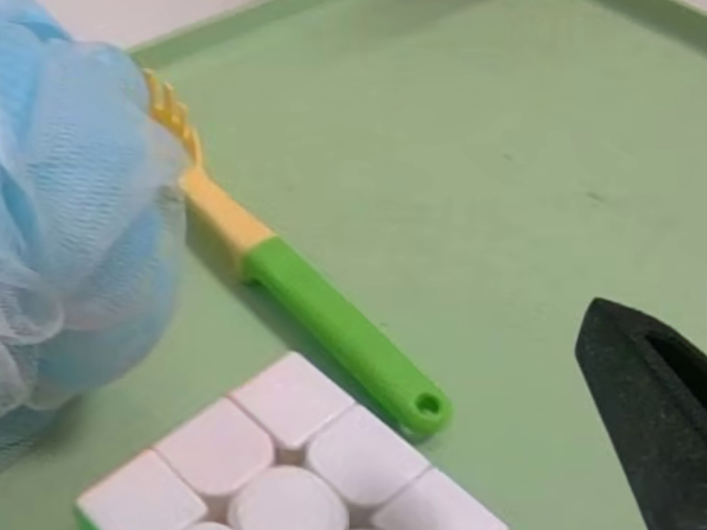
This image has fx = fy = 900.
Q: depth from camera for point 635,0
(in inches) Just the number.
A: 15.9
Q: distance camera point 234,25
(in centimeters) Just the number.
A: 36.4
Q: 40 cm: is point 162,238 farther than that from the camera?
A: No
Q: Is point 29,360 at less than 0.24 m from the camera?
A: Yes
